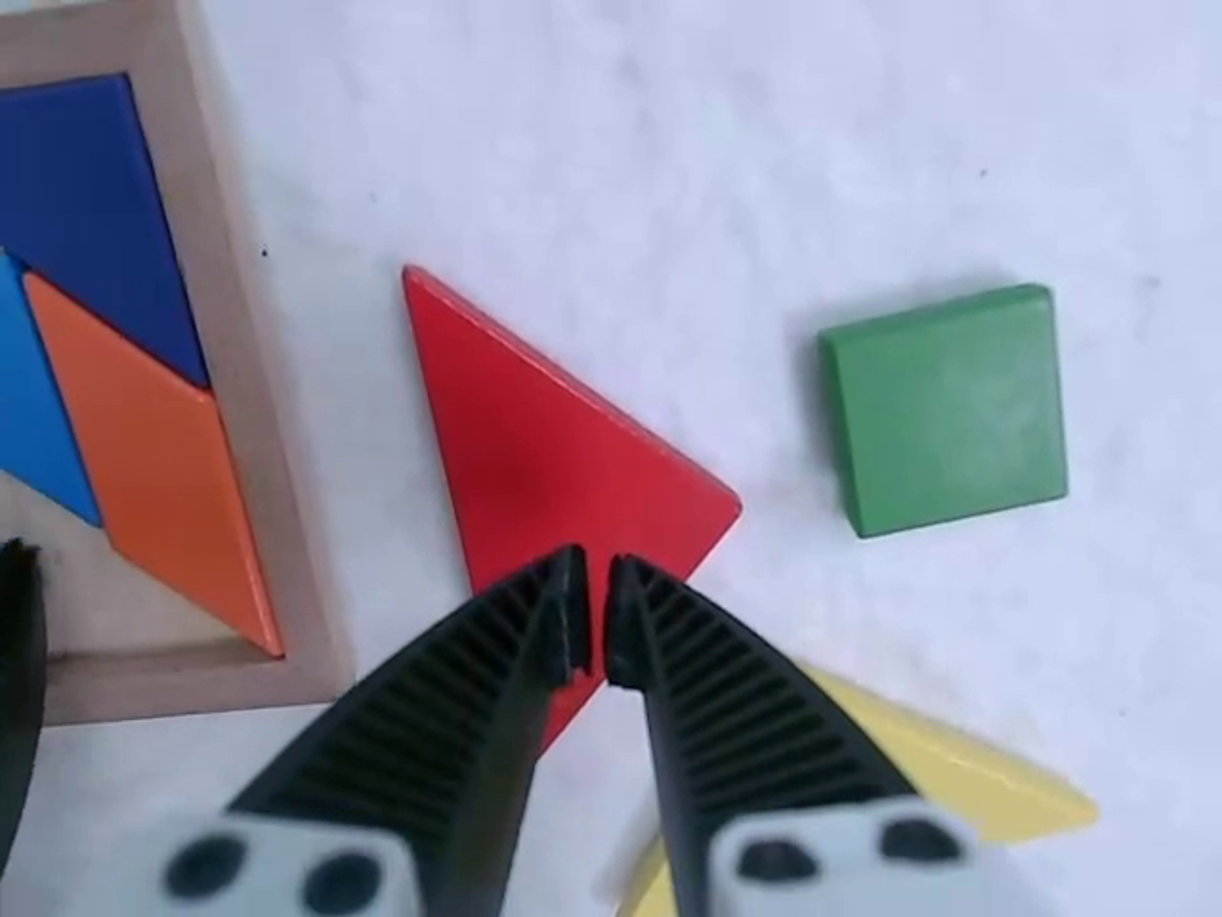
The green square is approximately 4 centimetres in width.
